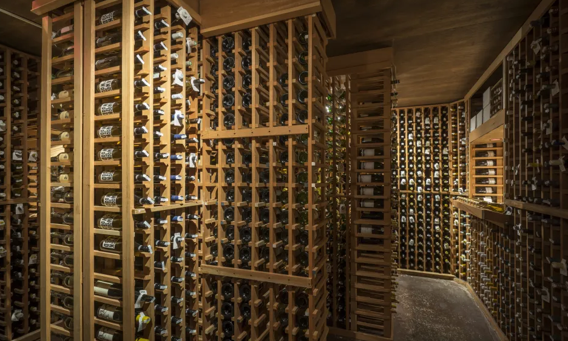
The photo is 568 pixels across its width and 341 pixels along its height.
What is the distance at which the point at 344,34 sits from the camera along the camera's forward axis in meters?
3.06

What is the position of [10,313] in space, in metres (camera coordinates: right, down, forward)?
(-2.92, 1.53, 3.10)

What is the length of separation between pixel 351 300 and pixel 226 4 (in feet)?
10.7

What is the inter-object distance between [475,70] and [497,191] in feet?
6.39

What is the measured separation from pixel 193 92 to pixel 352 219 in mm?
2143

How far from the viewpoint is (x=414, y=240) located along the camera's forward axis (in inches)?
214

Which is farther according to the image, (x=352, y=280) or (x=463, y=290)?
(x=463, y=290)

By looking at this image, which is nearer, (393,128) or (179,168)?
(179,168)

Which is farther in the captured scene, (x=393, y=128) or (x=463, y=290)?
(x=463, y=290)

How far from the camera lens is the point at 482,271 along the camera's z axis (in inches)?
155

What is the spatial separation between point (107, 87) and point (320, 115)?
172 cm

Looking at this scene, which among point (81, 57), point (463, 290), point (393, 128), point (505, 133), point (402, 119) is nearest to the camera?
point (81, 57)

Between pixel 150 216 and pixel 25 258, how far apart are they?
2.42 m

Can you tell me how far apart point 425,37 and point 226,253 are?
295 cm

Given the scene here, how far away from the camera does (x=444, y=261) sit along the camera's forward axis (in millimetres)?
5252

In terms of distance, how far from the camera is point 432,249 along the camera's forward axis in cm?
531

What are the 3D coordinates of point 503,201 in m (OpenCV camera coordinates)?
(2.51, 0.36, 3.31)

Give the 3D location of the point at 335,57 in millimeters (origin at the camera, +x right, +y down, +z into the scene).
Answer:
(612, -1349, 3490)

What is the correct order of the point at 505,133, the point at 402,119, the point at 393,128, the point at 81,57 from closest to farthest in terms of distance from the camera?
the point at 81,57 → the point at 505,133 → the point at 393,128 → the point at 402,119

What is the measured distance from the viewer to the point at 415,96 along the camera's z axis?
4.95 meters

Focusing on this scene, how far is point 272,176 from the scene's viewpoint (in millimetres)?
2350

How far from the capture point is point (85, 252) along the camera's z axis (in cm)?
197

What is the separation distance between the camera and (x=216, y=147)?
8.47ft
